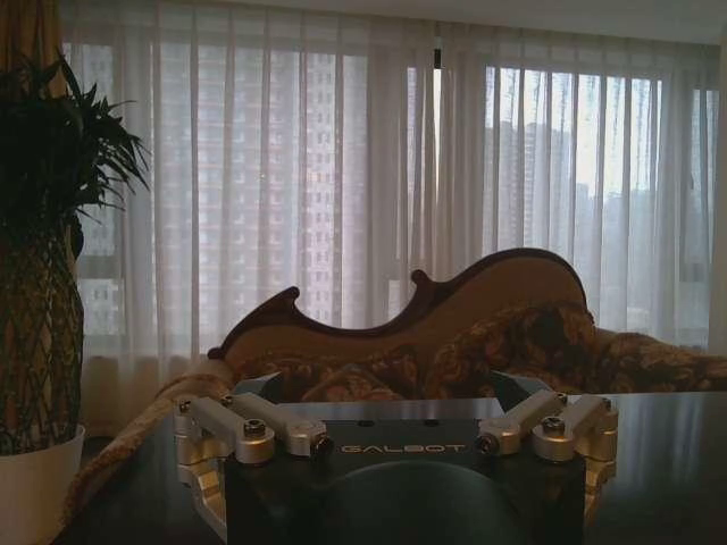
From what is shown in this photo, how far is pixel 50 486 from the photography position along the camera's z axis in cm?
157.6

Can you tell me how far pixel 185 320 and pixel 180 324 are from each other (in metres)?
0.035

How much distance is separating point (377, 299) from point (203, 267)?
0.960 meters

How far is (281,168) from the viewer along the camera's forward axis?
7.961ft

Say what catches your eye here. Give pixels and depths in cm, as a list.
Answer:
- tabletop (670, 455): 51.7 cm

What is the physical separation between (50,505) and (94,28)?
7.288 ft

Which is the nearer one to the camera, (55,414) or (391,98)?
(55,414)

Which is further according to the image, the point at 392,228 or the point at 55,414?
the point at 392,228

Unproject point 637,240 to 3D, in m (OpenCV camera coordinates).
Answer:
(1.703, -0.241, 2.770)

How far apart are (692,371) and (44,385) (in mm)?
2165

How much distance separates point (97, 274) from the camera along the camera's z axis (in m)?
2.358

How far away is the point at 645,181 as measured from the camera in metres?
2.764

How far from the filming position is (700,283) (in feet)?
9.382

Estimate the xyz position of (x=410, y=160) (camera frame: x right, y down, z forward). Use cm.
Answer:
(26.0, -67.0, 254.0)

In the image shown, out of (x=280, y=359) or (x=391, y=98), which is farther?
(x=391, y=98)

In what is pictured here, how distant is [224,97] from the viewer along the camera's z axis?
236.8 centimetres

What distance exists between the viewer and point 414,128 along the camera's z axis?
2.539 metres

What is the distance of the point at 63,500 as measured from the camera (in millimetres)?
1605
